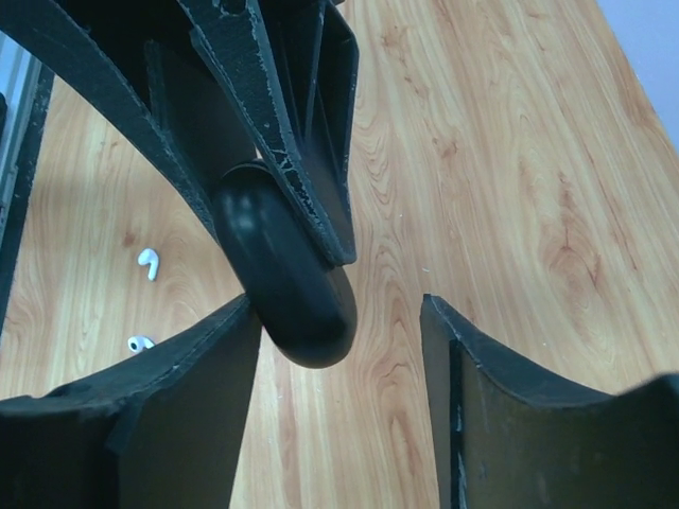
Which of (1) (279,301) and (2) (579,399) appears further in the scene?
(1) (279,301)

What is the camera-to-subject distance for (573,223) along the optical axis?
0.45m

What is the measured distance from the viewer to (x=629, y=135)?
48.5cm

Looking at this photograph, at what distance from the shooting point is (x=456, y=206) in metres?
0.47

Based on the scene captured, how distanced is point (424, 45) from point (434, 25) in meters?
0.04

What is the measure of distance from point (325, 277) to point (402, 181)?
36.8 centimetres

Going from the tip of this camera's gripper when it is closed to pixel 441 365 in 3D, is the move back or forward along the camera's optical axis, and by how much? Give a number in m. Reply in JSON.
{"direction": "back", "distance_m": 0.046}

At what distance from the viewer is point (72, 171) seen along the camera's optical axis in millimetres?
520

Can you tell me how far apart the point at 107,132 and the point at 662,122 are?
2.076ft

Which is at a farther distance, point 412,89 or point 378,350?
point 412,89

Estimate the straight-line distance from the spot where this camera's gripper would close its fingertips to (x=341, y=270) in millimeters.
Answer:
12

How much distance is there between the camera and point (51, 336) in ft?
1.44

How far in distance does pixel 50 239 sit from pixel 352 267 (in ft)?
1.05

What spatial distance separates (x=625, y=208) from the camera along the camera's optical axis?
44.9cm

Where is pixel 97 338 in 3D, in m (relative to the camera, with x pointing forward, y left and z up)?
(0.434, 0.227, -0.079)

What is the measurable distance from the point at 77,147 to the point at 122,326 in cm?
23.5

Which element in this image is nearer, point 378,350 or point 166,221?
point 378,350

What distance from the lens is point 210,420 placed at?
0.10m

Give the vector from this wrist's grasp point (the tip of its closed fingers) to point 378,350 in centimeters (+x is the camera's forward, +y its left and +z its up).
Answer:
(26.0, -3.6, -6.9)

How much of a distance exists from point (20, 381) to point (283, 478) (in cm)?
25.9

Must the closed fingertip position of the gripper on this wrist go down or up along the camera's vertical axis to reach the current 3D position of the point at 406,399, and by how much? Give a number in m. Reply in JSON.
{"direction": "down", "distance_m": 0.107}

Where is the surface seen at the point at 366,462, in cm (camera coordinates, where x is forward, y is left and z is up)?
(37.1, -2.3, -17.1)

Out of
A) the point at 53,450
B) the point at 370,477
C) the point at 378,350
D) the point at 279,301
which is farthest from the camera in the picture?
the point at 378,350

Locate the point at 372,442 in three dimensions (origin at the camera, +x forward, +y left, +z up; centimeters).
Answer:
(37.8, -2.8, -15.7)

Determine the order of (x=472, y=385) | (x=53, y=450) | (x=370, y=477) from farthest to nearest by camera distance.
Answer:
(x=370, y=477)
(x=472, y=385)
(x=53, y=450)

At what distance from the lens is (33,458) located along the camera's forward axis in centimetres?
5.2

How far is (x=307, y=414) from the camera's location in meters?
0.39
